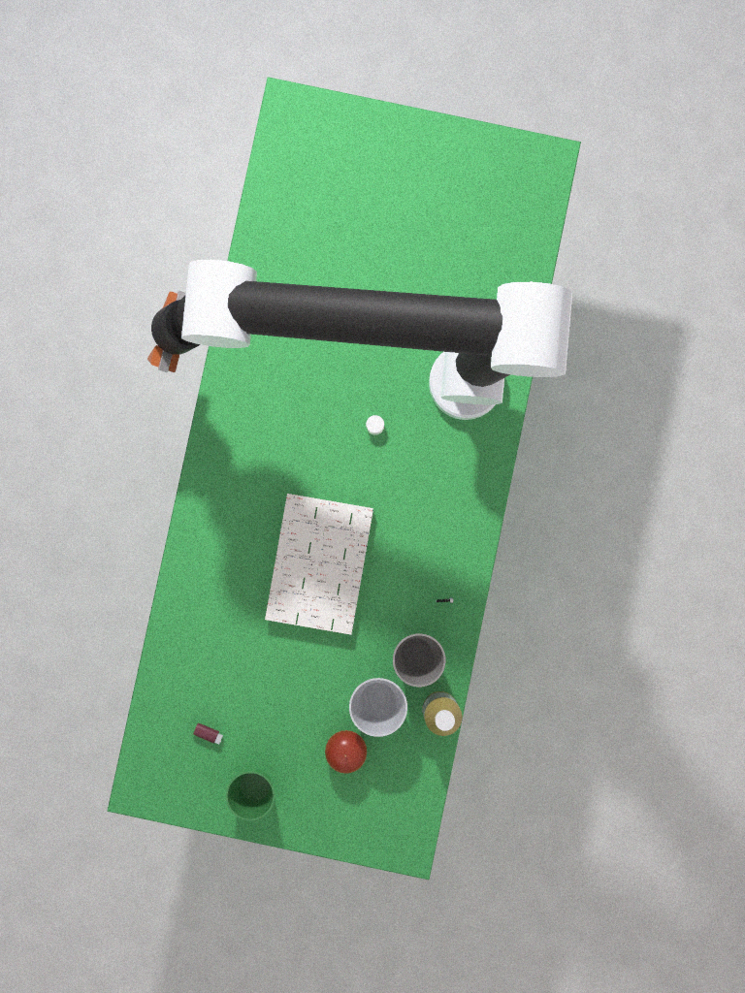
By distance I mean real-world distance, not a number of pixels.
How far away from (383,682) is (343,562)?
203 mm

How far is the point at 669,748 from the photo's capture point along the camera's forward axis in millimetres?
2613

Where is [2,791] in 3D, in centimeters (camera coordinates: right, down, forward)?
(-80.9, 64.6, 260.8)

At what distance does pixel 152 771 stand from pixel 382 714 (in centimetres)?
38.9

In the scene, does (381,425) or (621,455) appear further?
(621,455)

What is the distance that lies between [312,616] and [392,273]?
0.585 m

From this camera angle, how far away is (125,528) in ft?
8.643

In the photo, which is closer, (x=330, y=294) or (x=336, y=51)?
(x=330, y=294)

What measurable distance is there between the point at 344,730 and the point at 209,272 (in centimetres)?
78.2

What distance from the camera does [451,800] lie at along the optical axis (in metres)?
2.607

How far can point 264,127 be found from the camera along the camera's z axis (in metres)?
2.009

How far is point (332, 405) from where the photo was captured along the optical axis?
1988 mm

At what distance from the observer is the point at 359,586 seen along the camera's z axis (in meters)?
1.948

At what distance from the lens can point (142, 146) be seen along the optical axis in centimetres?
267.3

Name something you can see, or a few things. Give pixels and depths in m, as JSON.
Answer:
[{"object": "plug", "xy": [208, 733], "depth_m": 1.946}, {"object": "cylinder", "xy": [374, 425], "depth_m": 1.957}]

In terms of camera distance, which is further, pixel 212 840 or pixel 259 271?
pixel 212 840

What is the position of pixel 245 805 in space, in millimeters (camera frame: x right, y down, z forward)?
(-204, 499, 1927)

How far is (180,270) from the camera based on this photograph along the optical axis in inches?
104.75
